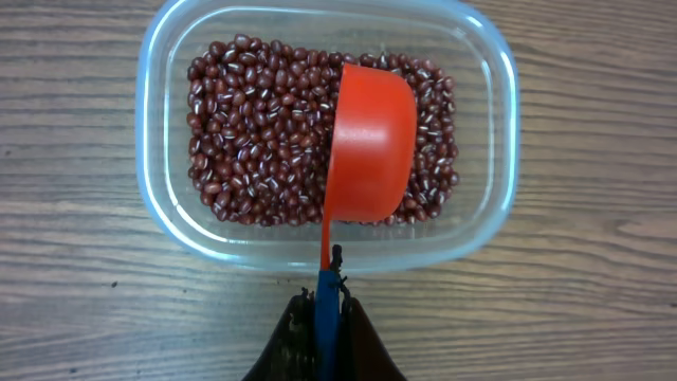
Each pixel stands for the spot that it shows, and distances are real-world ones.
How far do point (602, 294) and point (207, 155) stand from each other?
28.1cm

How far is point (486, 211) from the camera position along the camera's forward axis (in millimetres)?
155

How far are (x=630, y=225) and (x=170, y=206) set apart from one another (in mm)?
303

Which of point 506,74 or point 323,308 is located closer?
point 323,308

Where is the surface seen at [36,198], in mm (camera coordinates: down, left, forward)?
(5, 164, 187)

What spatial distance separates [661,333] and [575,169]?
14.0 cm

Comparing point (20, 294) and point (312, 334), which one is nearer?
point (312, 334)

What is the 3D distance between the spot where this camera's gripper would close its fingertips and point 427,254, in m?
0.07

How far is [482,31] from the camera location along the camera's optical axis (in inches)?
5.89

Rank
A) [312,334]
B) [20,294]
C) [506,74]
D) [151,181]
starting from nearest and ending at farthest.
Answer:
[312,334], [151,181], [506,74], [20,294]

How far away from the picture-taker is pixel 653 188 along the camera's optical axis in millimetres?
252

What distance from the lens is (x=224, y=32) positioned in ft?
0.66

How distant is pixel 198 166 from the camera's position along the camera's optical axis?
15.8 cm

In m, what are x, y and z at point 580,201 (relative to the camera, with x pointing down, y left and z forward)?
(0.009, -0.174, 0.242)

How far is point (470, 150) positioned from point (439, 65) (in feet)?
0.20

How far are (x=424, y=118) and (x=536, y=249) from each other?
0.433 ft

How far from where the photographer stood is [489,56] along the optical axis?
154 millimetres

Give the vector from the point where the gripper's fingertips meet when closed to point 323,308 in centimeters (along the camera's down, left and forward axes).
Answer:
(-0.8, 0.3, -1.6)

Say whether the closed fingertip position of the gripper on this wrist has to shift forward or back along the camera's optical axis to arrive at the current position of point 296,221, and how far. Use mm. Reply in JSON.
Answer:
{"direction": "forward", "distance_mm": 78}

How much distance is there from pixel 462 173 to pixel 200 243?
16.9 cm

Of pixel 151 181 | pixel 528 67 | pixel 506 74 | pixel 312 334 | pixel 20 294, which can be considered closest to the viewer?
pixel 312 334

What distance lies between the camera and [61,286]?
0.618ft

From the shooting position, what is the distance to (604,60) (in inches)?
9.66

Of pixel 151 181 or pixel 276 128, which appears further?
pixel 276 128

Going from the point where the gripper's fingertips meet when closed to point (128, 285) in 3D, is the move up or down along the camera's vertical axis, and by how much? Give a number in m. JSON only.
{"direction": "down", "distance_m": 0.020}

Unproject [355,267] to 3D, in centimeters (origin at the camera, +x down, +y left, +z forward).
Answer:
(3.3, -0.9, 14.5)

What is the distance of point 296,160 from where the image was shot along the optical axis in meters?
0.16
